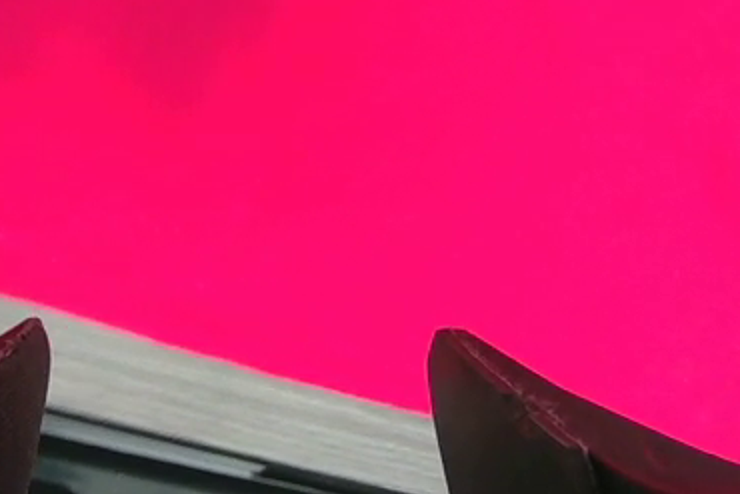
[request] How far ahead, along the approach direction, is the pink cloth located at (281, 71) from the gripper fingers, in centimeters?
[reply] Around 9.4 cm
